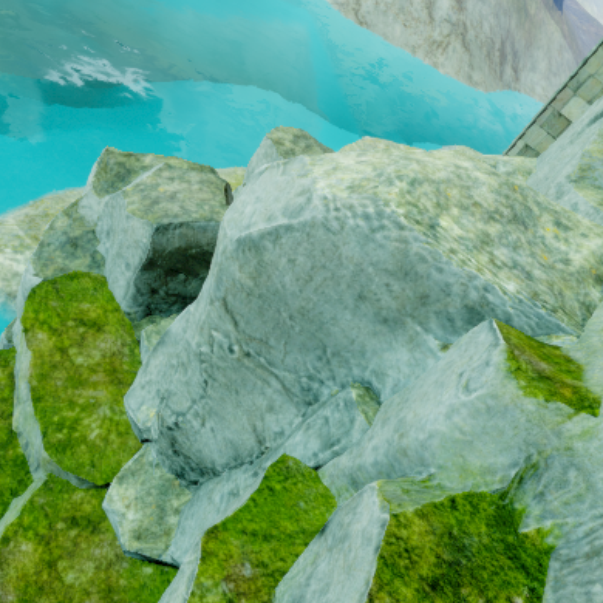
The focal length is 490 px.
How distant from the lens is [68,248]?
330 inches

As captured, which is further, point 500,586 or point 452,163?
point 452,163

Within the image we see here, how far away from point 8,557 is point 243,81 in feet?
96.9

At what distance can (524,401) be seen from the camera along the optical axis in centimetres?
274

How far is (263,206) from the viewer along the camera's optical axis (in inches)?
156

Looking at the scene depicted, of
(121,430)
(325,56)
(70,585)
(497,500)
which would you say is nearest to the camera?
(497,500)

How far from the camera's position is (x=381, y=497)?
9.43 ft

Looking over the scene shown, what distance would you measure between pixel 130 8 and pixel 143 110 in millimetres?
12355

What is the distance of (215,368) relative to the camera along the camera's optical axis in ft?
16.2

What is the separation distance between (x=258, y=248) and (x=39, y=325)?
15.5 feet

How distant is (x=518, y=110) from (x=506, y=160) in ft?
110

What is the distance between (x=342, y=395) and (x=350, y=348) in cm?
39

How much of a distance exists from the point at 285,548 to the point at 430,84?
117 feet

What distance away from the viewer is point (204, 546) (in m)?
3.25

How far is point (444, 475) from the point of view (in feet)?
9.83

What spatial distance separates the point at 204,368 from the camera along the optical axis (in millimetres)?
5046

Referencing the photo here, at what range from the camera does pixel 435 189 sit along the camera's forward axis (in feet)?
12.3

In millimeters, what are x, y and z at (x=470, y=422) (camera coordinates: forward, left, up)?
(2925, -1026, -749)

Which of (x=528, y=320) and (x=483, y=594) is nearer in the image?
(x=483, y=594)

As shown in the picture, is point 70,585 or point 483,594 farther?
point 70,585

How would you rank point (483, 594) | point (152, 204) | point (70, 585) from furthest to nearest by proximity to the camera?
1. point (152, 204)
2. point (70, 585)
3. point (483, 594)

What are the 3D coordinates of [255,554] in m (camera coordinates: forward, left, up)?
(3.26, 0.32, -1.78)

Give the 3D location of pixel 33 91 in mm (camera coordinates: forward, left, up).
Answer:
(21278, 10820, 8237)
